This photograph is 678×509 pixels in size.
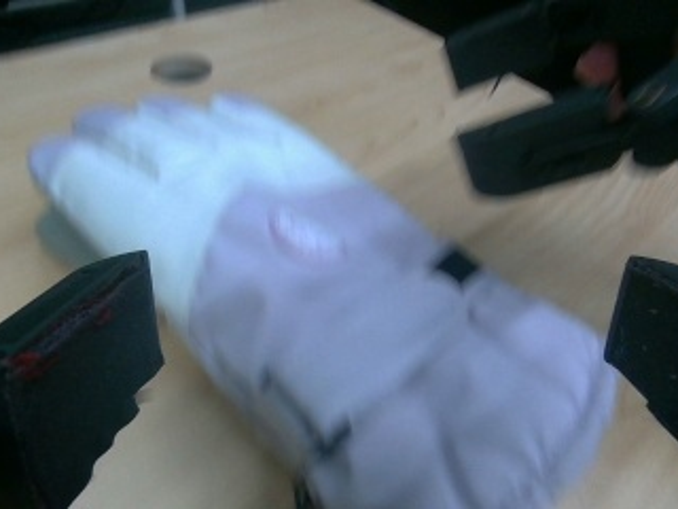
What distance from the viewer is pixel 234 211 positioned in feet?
0.558

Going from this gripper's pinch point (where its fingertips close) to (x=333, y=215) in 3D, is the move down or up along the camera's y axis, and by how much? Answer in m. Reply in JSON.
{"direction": "up", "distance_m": 0.023}

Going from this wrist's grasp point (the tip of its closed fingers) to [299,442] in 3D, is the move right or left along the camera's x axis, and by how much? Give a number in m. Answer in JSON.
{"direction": "left", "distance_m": 0.022}

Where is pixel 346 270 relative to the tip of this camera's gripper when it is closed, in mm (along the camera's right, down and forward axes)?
(-7, -2, 51)

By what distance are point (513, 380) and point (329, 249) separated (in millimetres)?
75

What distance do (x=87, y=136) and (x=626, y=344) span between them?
0.717 feet

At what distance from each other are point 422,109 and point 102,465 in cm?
32.6

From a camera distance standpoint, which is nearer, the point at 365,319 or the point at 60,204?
the point at 365,319

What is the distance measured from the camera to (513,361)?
150 mm

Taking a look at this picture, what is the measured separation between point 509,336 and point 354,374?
0.182 ft

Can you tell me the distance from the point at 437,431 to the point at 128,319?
0.324 feet

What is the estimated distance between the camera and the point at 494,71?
0.645 feet

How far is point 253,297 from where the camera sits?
15.5 centimetres

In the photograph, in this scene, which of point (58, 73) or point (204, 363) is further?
point (58, 73)

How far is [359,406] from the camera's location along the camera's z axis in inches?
5.43

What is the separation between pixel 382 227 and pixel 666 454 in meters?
0.165

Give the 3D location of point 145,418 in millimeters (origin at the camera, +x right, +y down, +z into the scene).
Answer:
(-81, 68, 191)

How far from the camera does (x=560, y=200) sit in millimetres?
316

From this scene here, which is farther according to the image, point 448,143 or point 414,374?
point 448,143

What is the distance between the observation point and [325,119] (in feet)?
1.158

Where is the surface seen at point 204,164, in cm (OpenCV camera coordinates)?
(-5.5, -3.7, 18.7)

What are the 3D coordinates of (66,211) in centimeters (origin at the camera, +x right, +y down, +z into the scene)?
(-11.2, -1.8, 18.9)

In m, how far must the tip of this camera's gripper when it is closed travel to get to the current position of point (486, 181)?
0.051

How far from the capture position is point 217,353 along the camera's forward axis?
0.159 m

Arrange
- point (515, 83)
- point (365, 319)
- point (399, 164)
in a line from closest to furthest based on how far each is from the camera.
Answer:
point (365, 319)
point (399, 164)
point (515, 83)

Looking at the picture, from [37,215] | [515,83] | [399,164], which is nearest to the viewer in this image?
[37,215]

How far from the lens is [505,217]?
0.300 m
